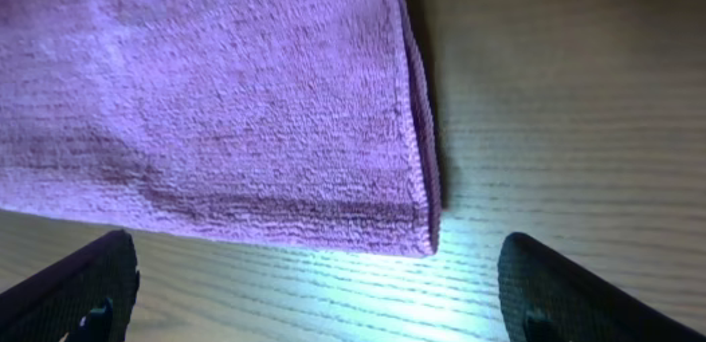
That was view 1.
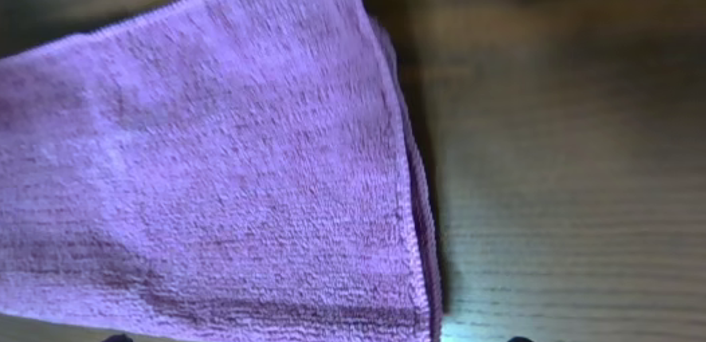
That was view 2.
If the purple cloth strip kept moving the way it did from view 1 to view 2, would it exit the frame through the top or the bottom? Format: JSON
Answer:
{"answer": "the bottom"}
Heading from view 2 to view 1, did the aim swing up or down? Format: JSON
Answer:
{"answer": "down"}
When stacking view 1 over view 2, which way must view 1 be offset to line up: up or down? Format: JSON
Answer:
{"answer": "down"}
